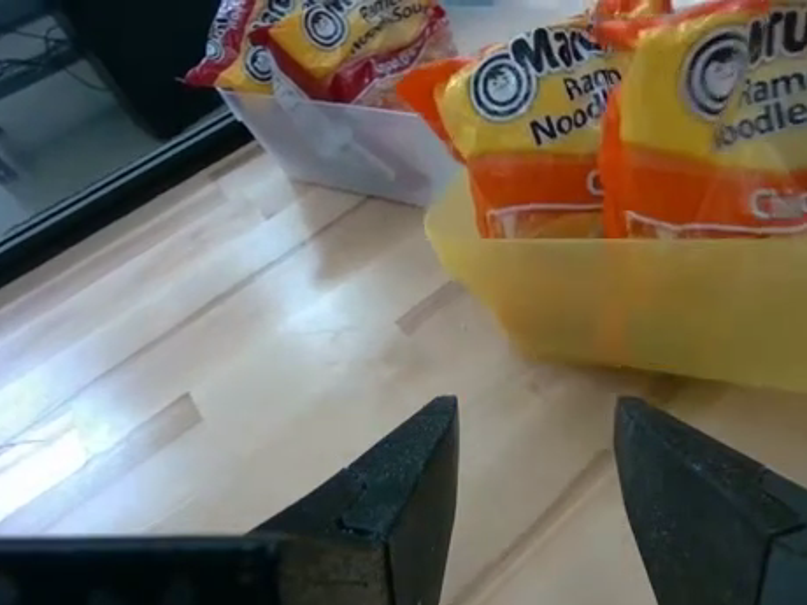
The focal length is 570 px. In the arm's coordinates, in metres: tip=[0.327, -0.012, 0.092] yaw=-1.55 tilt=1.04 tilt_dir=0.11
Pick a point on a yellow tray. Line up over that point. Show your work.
Yellow tray: pixel (744, 316)
Spot straight below the gripper: (562, 573)
Offset right in the picture ~ 0.061 m
Offset up in the picture ~ 0.053 m
Picture right, in the arm's axes = (cos(yaw), sin(yaw)) = (cos(-1.55), sin(-1.55)) = (0.021, -1.000)
Picture up, in the arm's axes = (-sin(yaw), cos(yaw)) = (1.000, 0.021)
Move = offset right * picture right + offset up * picture up = 0.061 * (0.021, -1.000) + 0.053 * (1.000, 0.021) = (0.054, -0.060) m
New position = tip + move = (0.327, -0.012) + (0.054, -0.060) = (0.381, -0.072) m
Length of the move = sqrt(0.054**2 + (-0.060)**2) = 0.081 m
Lined up already (within 0.02 m)? 0.081 >= 0.02, so no
